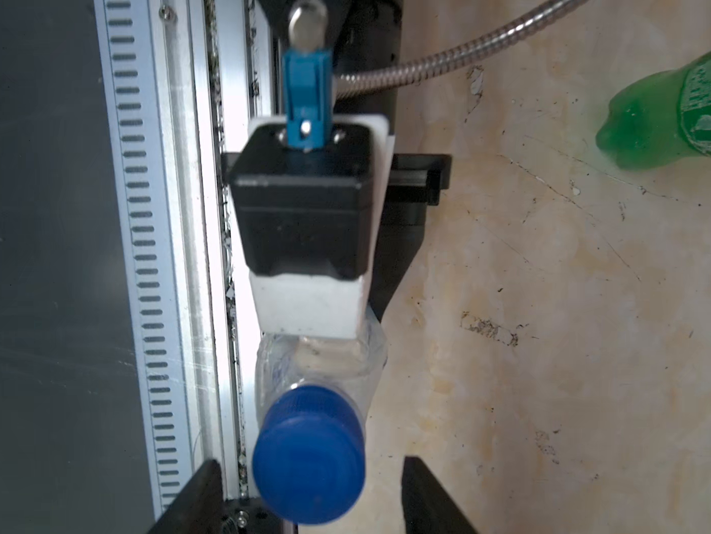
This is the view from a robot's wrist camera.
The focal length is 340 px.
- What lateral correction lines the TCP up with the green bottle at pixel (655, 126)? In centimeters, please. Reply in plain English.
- Laterally, the green bottle at pixel (655, 126) lies away from the gripper tips by 23.0 cm to the right.
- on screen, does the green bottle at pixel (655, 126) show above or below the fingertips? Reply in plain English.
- The green bottle at pixel (655, 126) appears above the fingertips in the photo.
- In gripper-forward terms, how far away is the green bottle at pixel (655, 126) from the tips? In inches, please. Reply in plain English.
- The forward offset of the green bottle at pixel (655, 126) from the gripper's fingertips along the gripper's axis is 7.5 in.
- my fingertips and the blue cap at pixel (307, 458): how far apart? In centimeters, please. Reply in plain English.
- The straight-line distance between the gripper tips and the blue cap at pixel (307, 458) is 0.9 cm.
